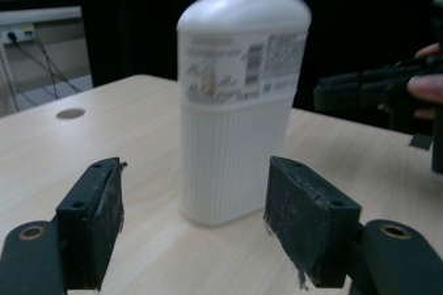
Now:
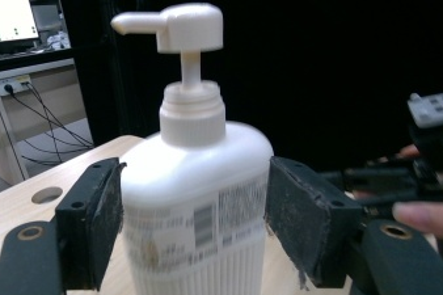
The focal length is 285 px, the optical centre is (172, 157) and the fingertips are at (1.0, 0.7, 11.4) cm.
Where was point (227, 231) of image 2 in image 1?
[269, 77]
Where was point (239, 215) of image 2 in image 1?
[279, 65]
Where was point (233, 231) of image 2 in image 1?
[273, 79]
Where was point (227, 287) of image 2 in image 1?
[262, 135]
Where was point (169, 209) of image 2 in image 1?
[233, 37]
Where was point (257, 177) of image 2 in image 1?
[298, 32]
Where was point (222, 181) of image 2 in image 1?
[272, 24]
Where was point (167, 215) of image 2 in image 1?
[230, 44]
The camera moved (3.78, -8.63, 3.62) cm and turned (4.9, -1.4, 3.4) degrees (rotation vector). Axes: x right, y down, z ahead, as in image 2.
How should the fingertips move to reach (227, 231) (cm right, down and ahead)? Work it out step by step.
Match in image 1: (269, 77)
Lens distortion: small
With the camera's turn undone = (269, 77) rotated by (-4.9, 1.4, -3.4) degrees = (271, 96)
Parallax in y = 96 - 231 = -135 px
Pixels from centre = 96 - 157 = -61 px
Depth = (focal length * move down - pixels from centre * move ahead) / parallax = (285 * (-8.63) - (-61) * 3.62) / (-135) = (-2459.55 - (-220.82)) / (-135) = -2238.73 / (-135) = 16.6 cm
Right of the camera = (x - centre x) * depth / focal length = (227 - 172) * 16.6 / 285 = 3.2 cm
Down from the camera = (y - centre y) * depth / focal length = (231 - 157) * 16.6 / 285 = 4.3 cm
From the fingertips = (right, down, depth) - fingertips = (3.2, 4.3, 16.6) - (1.0, 0.7, 11.4) = (2.2, 3.6, 5.2) cm
Would the fingertips close on that exact spot? no
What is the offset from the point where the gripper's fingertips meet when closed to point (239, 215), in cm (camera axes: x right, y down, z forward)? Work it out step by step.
Match in image 1: (279, 65)
Lens distortion: small
With the camera's turn undone = (279, 65) rotated by (-4.9, 1.4, -3.4) degrees = (279, 84)
Parallax in y = 84 - 215 = -131 px
Pixels from centre = 84 - 157 = -73 px
Depth = (focal length * move down - pixels from centre * move ahead) / parallax = (285 * (-8.63) - (-73) * 3.62) / (-131) = (-2459.55 - (-264.26)) / (-131) = -2195.29 / (-131) = 16.8 cm
Right of the camera = (x - centre x) * depth / focal length = (239 - 172) * 16.8 / 285 = 3.9 cm
Down from the camera = (y - centre y) * depth / focal length = (215 - 157) * 16.8 / 285 = 3.4 cm
From the fingertips = (right, down, depth) - fingertips = (3.9, 3.4, 16.8) - (1.0, 0.7, 11.4) = (2.9, 2.7, 5.4) cm
Would the fingertips close on that exact spot? no
